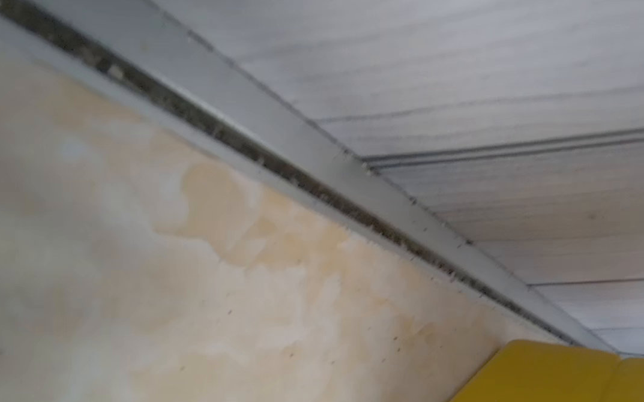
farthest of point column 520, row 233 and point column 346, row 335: Point column 520, row 233.
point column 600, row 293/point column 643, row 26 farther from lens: Point column 600, row 293.
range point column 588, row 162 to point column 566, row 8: 8.2 cm.
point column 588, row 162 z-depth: 16.6 cm.
